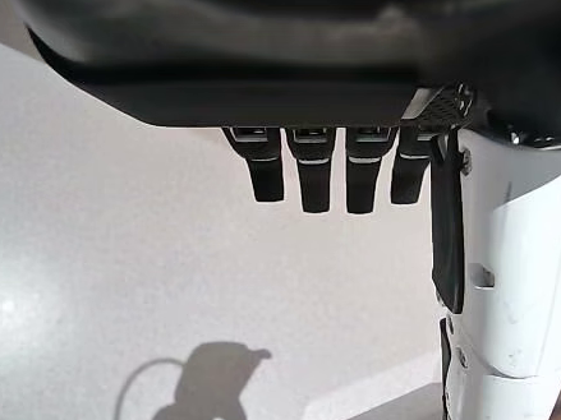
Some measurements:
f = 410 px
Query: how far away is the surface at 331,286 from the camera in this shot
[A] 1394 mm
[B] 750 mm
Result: B
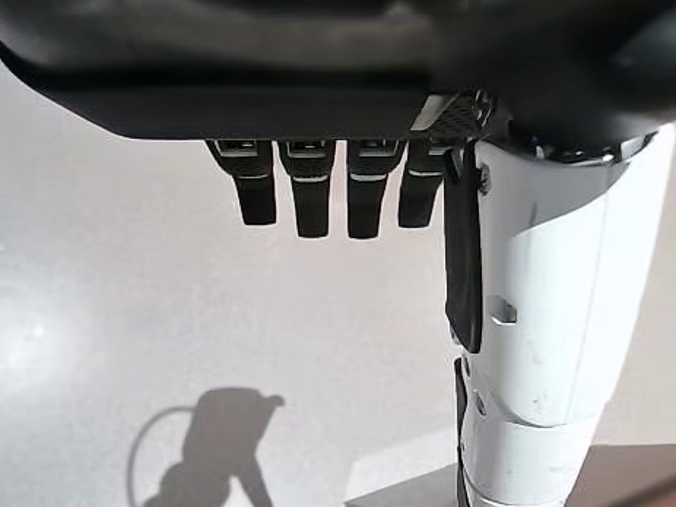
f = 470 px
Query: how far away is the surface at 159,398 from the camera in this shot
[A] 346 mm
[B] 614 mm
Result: B
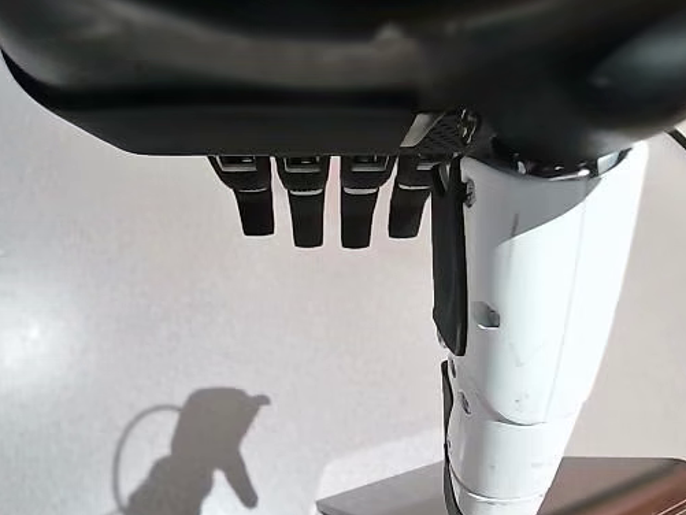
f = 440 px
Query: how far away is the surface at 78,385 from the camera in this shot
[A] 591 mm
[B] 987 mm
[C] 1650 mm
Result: A
